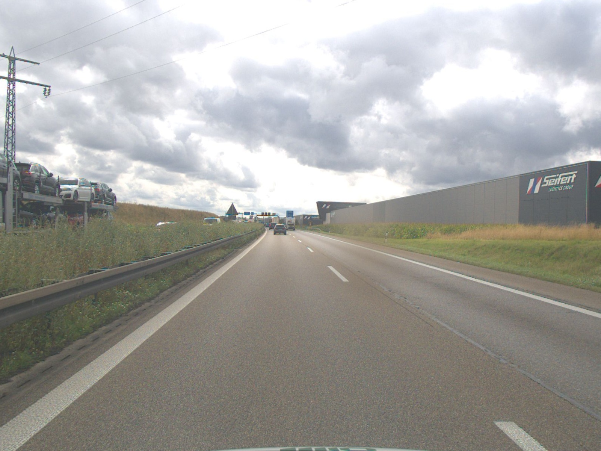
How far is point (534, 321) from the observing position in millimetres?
9918

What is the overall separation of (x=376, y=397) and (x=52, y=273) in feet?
15.5

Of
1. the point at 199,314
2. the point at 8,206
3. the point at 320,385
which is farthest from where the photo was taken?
the point at 8,206

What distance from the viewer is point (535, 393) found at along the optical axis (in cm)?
563

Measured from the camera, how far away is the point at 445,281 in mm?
16847

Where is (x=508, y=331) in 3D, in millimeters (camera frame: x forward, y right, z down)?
(8894, 3038, 1480)

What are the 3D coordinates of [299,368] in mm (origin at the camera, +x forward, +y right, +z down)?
(6479, -14, 1453)

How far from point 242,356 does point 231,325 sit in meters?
2.15

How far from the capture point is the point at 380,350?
24.5 feet

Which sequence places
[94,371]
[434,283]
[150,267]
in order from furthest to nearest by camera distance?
[434,283] > [150,267] > [94,371]

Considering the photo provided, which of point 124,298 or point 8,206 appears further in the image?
point 8,206

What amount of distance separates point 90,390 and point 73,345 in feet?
7.46

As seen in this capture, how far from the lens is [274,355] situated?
713 cm

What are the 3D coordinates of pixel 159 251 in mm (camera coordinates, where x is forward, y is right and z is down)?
(16030, -3730, 648)

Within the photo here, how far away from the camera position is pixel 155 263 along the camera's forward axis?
12959 millimetres

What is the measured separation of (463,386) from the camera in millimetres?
5897

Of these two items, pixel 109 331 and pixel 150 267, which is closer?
pixel 109 331

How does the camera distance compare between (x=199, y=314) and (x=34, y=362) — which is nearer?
(x=34, y=362)

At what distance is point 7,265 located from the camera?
728cm

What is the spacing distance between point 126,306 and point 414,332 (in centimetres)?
480

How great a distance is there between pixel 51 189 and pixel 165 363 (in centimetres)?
2470

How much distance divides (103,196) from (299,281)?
25.9 m

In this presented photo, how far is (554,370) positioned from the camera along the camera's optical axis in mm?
6610
